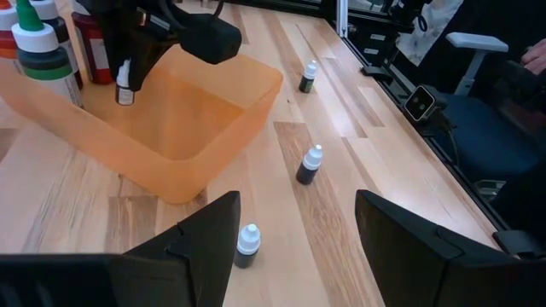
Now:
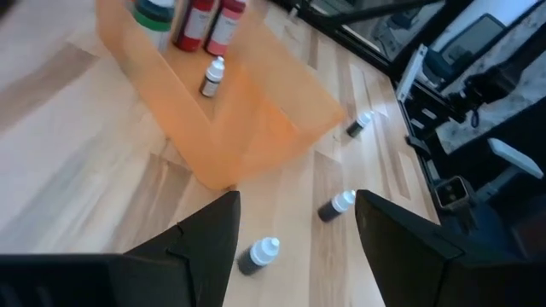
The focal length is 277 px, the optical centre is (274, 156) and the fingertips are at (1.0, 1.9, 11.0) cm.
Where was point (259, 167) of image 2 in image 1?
[220, 162]
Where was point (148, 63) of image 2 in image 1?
[66, 114]
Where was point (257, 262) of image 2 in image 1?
[245, 252]
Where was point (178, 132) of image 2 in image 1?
[128, 167]
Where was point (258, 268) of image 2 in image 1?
[251, 257]
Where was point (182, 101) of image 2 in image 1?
[116, 138]
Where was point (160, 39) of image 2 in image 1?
[67, 85]
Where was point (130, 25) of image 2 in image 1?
[29, 84]
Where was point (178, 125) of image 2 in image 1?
[124, 161]
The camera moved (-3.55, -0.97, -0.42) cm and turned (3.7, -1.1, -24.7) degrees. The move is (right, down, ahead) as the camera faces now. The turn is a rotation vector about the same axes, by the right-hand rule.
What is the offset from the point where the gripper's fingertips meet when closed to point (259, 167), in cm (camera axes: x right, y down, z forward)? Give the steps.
Same point in image 1: (220, 162)
Lens distortion: small
Corrected for the turn = (220, 162) rotated by (-3.7, 1.1, 24.7) degrees = (224, 157)
Disparity in x = 224 - 259 = -35 px
Pixels from centre = 224 - 274 = -50 px
Depth = (focal length * move right - pixels from centre * move ahead) / disparity = (277 * (-3.55) - (-50) * (-0.42)) / (-35) = (-983.35 - 21) / (-35) = -1004.35 / (-35) = 28.7 cm
Right of the camera = (x - centre x) * depth / focal length = (259 - 274) * 28.7 / 277 = -1.6 cm
Down from the camera = (y - centre y) * depth / focal length = (167 - 156) * 28.7 / 277 = 1.1 cm
Offset = (right, down, depth) - fingertips = (-1.6, 1.1, 28.7) - (1.0, 1.9, 11.0) = (-2.6, -0.8, 17.7) cm
Between the fingers? no
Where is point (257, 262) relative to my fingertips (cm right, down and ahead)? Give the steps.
Same point in image 1: (245, 252)
Lens distortion: small
Corrected for the turn = (245, 252) rotated by (-3.7, 1.1, 24.7) degrees = (208, 251)
Disparity in x = 208 - 257 = -49 px
Pixels from centre = 208 - 274 = -66 px
Depth = (focal length * move right - pixels from centre * move ahead) / disparity = (277 * (-3.55) - (-66) * (-0.42)) / (-49) = (-983.35 - 27.72) / (-49) = -1011.07 / (-49) = 20.6 cm
Right of the camera = (x - centre x) * depth / focal length = (257 - 274) * 20.6 / 277 = -1.3 cm
Down from the camera = (y - centre y) * depth / focal length = (262 - 156) * 20.6 / 277 = 7.9 cm
Offset = (right, down, depth) - fingertips = (-1.3, 7.9, 20.6) - (1.0, 1.9, 11.0) = (-2.3, 6.0, 9.6) cm
Between the fingers? no
